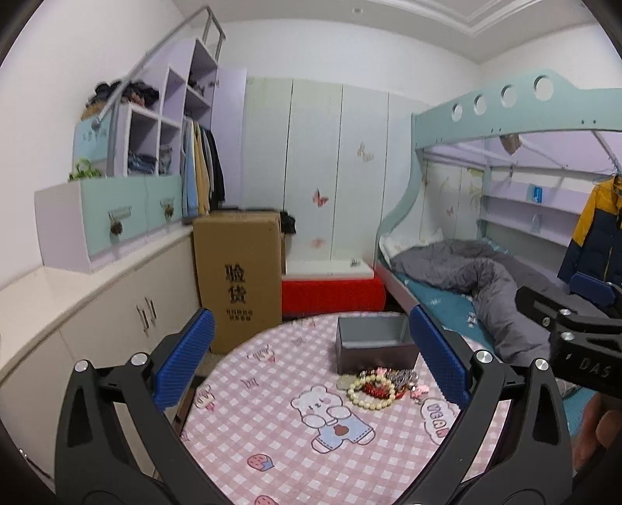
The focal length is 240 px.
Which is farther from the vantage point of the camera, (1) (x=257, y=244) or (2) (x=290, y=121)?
(2) (x=290, y=121)

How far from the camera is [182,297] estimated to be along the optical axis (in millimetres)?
1009

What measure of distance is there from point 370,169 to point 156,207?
1532mm

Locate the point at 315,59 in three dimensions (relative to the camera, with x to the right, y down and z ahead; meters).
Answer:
(0.018, -1.497, 1.575)

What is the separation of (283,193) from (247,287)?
2.832 ft

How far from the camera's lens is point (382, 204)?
1.899m

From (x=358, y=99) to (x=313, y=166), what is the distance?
2.231 feet

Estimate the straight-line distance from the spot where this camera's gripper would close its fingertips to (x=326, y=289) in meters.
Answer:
1.529

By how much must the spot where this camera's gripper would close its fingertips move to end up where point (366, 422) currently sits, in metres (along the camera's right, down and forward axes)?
(0.077, 0.223, 0.133)

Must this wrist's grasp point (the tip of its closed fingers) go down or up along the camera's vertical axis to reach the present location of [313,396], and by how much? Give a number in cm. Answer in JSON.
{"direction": "down", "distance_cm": 20.8}

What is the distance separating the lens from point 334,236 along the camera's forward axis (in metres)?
1.922

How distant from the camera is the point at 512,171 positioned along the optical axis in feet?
5.049

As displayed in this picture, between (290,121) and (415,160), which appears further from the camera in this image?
(415,160)

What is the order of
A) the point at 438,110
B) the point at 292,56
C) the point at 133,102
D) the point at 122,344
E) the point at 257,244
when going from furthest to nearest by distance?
the point at 292,56 → the point at 438,110 → the point at 257,244 → the point at 133,102 → the point at 122,344

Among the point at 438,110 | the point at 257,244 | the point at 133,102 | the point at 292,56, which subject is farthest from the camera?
the point at 292,56

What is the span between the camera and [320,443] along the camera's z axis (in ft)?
0.755

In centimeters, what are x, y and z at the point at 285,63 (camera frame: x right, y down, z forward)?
(-22.0, -144.5, 156.3)

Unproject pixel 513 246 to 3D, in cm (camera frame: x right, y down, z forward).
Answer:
(179.5, 5.8, 159.3)

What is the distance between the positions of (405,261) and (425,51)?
203.8 cm

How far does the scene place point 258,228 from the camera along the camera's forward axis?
112.4 centimetres

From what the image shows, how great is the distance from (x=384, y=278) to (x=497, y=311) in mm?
1035

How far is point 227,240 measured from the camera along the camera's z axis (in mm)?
1126

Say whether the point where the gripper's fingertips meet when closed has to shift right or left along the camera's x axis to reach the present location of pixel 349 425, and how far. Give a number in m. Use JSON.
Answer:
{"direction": "right", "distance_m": 0.051}

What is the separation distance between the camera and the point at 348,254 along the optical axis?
1968mm

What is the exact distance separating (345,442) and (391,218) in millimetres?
1841

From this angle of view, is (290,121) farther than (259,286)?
Yes

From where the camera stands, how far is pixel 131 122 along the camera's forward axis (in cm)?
74.7
